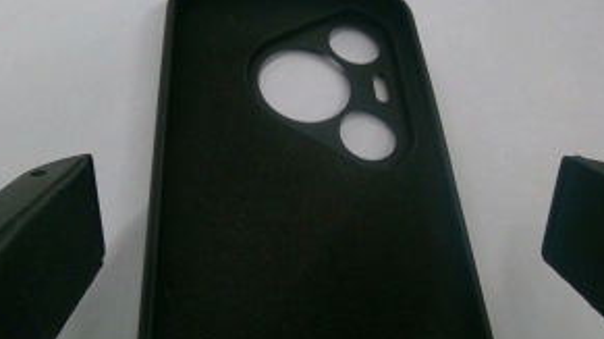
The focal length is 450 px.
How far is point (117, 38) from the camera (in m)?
0.141
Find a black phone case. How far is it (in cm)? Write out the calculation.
Location: (306, 227)
Opposite edges: (152, 194), (457, 194)
Size in the image = 457 - 152 = 305 px
Real size: about 8.3 cm
Depth = focal length * real size / size in the image = 450 * 8.3 / 305 = 12.2 cm
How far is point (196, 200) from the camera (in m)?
0.116
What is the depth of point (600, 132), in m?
0.152
